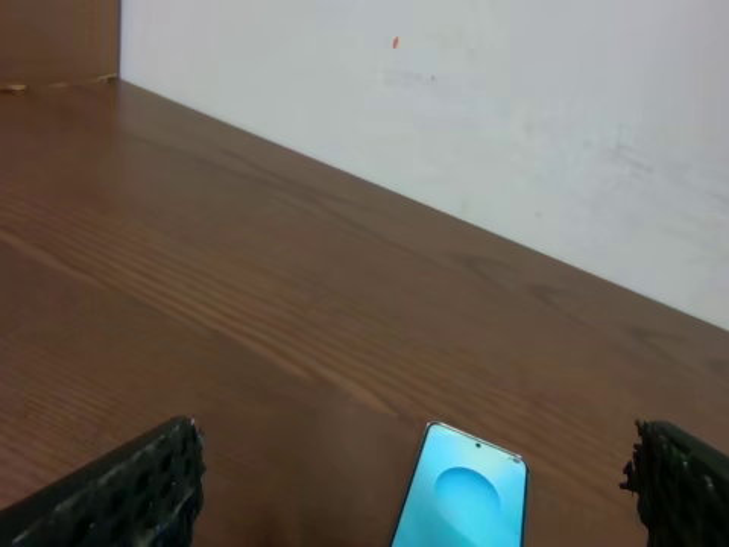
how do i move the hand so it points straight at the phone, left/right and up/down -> Right by 31 mm / down by 165 mm.
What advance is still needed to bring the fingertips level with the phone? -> 134 mm.
